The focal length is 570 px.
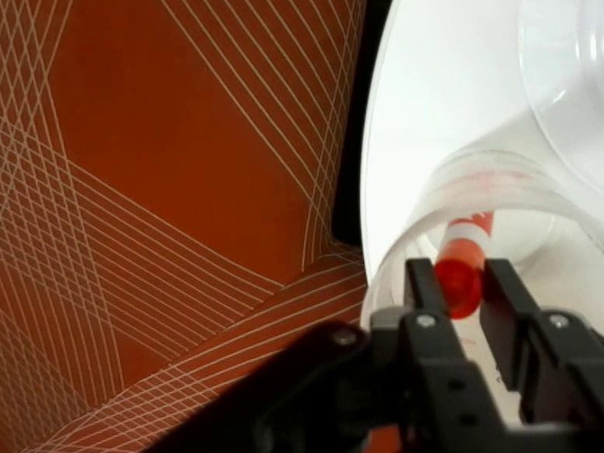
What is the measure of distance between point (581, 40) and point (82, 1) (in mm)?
474

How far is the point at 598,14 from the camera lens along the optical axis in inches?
9.02

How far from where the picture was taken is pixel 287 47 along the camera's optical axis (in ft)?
1.811

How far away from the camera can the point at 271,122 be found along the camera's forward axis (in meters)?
0.582

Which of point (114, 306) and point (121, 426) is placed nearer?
point (114, 306)

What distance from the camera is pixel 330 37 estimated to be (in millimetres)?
557

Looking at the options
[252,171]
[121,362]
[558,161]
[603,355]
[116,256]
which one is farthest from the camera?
[121,362]

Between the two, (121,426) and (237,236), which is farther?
(121,426)

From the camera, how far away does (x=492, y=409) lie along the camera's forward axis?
0.089 meters

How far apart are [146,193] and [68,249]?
0.124 m

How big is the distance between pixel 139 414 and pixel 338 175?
411 millimetres

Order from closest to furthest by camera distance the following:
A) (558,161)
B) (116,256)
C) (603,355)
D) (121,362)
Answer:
(603,355) → (558,161) → (116,256) → (121,362)

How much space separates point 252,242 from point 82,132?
0.206 metres

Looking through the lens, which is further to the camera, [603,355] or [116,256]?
[116,256]

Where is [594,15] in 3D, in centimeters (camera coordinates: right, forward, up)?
(12.2, 23.0, 8.8)

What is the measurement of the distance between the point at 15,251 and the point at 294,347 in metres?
0.656

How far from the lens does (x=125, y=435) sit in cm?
78.3

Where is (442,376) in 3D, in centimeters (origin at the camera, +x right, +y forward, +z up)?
(2.4, 9.8, -2.6)

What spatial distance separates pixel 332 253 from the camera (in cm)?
67.2

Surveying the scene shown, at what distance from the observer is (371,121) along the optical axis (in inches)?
10.66

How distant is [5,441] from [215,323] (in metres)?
0.387

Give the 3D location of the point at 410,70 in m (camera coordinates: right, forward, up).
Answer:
(0.049, 0.258, 0.071)

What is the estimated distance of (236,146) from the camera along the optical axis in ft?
1.949
